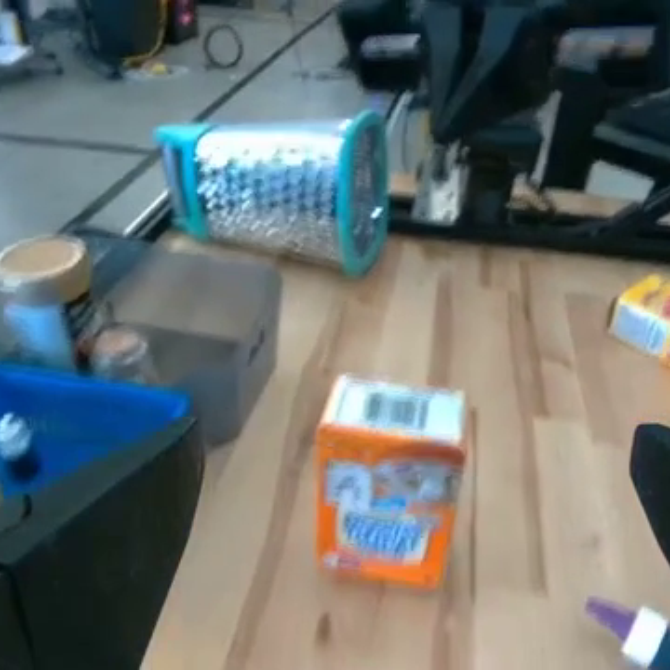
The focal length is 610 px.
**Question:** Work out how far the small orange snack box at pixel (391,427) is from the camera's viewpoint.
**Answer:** About 286 millimetres

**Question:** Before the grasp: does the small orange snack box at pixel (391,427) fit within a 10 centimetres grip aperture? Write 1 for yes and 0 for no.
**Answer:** 1

